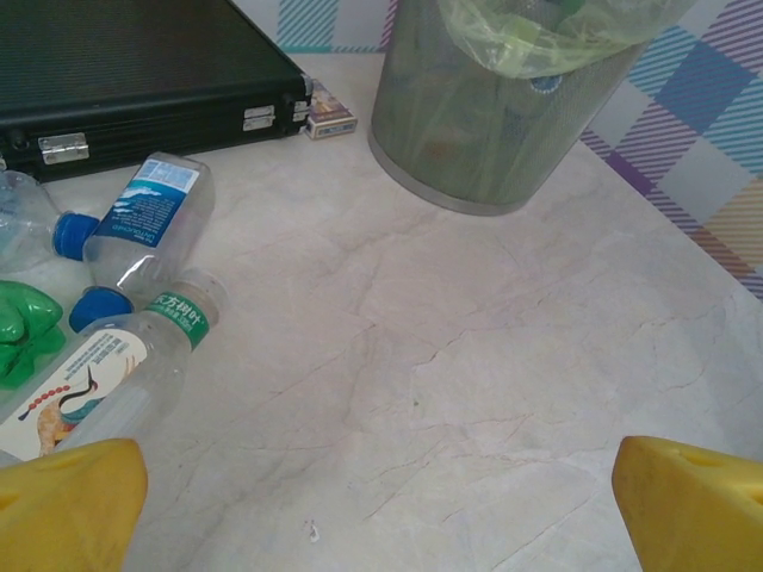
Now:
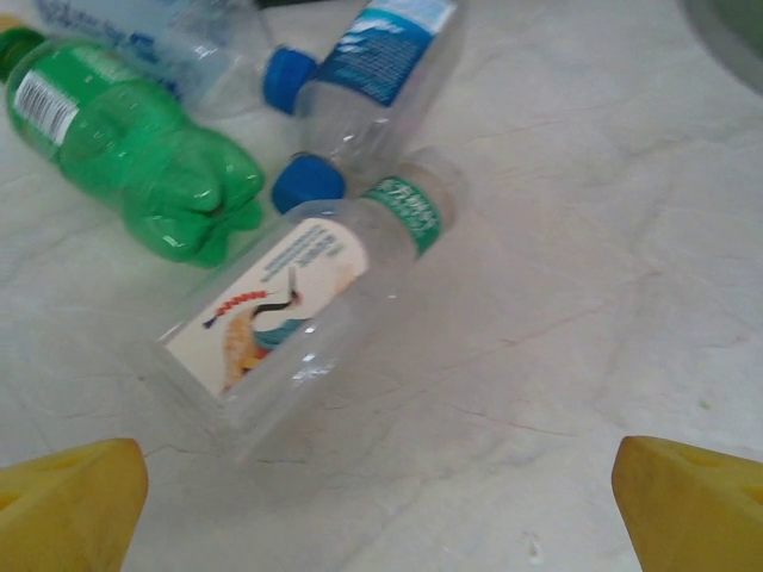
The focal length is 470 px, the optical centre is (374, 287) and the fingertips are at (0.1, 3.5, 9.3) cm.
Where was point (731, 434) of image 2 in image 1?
[434, 417]
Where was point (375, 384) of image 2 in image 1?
[176, 446]
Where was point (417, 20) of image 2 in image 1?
[173, 185]
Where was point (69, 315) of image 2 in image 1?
out of view
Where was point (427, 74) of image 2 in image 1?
[185, 219]
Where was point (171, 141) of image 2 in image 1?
out of view
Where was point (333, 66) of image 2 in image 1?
[110, 223]
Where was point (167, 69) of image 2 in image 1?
out of view
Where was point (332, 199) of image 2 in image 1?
[116, 315]
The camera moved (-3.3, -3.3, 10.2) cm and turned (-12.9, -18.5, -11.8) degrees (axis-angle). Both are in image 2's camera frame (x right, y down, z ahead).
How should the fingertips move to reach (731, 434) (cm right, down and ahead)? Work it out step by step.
Same point in image 1: (434, 417)
Lens distortion: small
Corrected for the turn = (434, 417) rotated by (12.9, 18.5, 11.8) degrees = (575, 340)
Parallax in x = 575 - 731 = -156 px
Pixels from centre = 575 - 374 = 201 px
Depth = (focal length × move right - pixels from centre × move ahead) / parallax = (470 × (-3.3) - 201 × 10.2) / (-156) = (-1551 - 2050.2) / (-156) = -3601.2 / (-156) = 23.1 cm
Right of the camera ≈ 17.8 cm
Down from the camera ≈ 7.3 cm
From the fingertips = (right, down, depth) - fingertips = (17.8, 7.3, 23.1) - (0.1, 3.5, 9.3) = (17.7, 3.8, 13.8) cm
Between the fingers? no
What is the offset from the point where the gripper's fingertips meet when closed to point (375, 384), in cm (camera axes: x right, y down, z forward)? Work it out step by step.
Same point in image 1: (176, 446)
Lens distortion: small
Corrected for the turn = (176, 446) rotated by (12.9, 18.5, 11.8) degrees = (328, 303)
Parallax in y = 303 - 384 = -81 px
Pixels from centre = 303 - 287 = 16 px
Depth = (focal length × move down - pixels from centre × move ahead) / parallax = (470 × (-3.3) - 16 × 10.2) / (-81) = (-1551 - 163.2) / (-81) = -1714.2 / (-81) = 21.2 cm
Right of the camera = (x - centre x) × depth / focal length = (375 - 374) × 21.2 / 470 = 0.0 cm
Down from the camera = (y - centre y) × depth / focal length = (384 - 287) × 21.2 / 470 = 4.4 cm
From the fingertips = (right, down, depth) - fingertips = (0.0, 4.4, 21.2) - (0.1, 3.5, 9.3) = (-0.1, 0.9, 11.9) cm
Between the fingers? no
